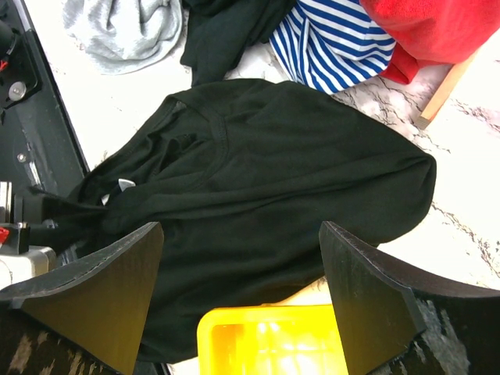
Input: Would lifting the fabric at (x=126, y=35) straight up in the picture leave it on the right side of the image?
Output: No.
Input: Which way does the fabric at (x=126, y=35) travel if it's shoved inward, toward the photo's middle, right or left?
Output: Right.
